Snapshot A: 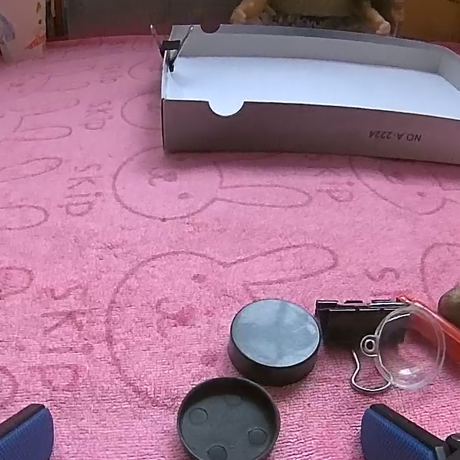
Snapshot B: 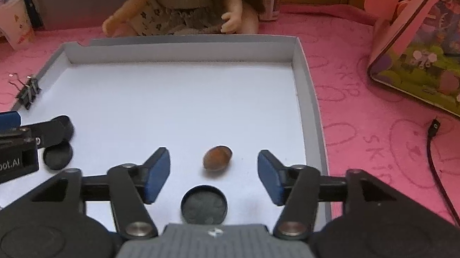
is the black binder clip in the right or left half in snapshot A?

Right

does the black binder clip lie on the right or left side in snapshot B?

Left

